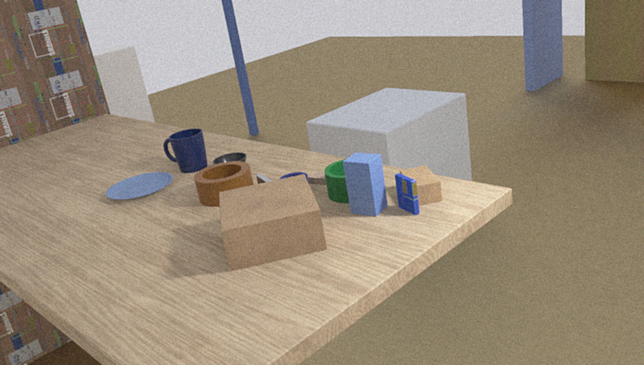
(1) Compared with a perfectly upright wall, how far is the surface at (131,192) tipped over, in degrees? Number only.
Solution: 90
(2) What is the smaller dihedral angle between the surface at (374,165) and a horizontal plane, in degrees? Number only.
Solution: 89
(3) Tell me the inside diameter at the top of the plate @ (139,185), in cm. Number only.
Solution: 13
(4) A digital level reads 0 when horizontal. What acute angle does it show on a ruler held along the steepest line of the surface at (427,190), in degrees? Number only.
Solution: 90
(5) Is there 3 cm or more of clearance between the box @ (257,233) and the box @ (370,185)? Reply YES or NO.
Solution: YES
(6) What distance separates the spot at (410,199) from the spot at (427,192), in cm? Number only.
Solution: 4
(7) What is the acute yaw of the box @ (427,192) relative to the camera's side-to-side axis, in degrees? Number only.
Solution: 82
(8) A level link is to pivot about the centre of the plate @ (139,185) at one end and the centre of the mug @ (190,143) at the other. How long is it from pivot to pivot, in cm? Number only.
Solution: 13
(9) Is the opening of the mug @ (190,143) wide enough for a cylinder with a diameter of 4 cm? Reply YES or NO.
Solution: YES
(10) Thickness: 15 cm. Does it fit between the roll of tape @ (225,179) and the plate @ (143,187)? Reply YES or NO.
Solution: NO
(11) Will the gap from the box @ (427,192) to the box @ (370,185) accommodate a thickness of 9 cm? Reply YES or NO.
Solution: NO
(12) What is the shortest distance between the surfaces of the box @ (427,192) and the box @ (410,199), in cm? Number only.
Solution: 1
